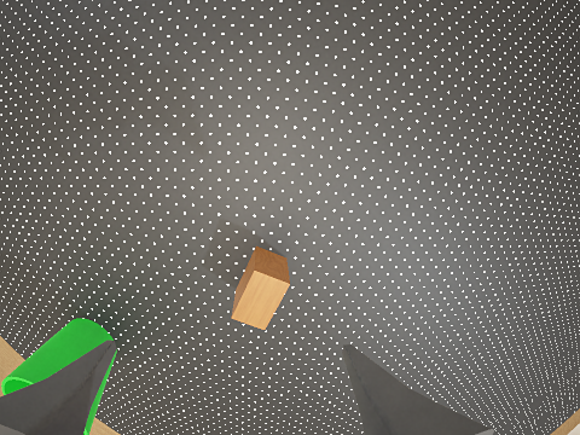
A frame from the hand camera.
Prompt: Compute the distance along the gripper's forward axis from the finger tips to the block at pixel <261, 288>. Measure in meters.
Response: 0.08 m

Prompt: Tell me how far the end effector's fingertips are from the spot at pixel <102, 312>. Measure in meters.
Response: 0.20 m

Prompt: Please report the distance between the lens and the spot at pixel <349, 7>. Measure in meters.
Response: 0.20 m

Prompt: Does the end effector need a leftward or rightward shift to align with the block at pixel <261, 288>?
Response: Right

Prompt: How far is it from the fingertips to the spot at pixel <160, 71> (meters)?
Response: 0.19 m

